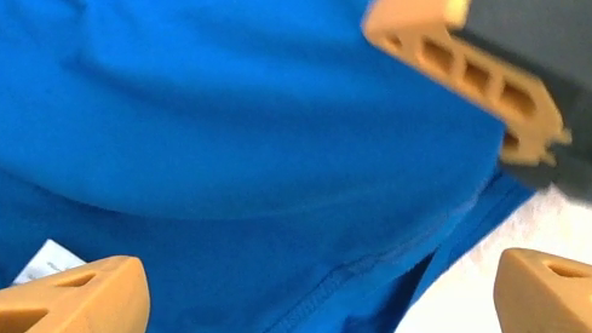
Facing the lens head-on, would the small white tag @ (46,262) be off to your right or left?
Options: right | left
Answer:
right
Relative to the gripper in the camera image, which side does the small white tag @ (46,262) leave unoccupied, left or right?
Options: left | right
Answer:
right
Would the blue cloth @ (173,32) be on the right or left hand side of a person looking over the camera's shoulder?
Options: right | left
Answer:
left
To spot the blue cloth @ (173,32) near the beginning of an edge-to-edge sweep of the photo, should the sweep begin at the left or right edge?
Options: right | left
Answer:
left
